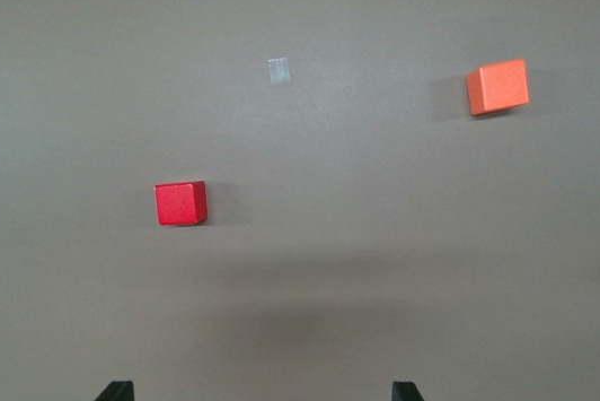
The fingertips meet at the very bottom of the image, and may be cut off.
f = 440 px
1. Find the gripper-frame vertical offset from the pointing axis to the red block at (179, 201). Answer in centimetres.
6.0 centimetres up
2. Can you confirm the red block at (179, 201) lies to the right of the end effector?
nope
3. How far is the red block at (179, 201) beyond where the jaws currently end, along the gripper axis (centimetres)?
37.2 centimetres
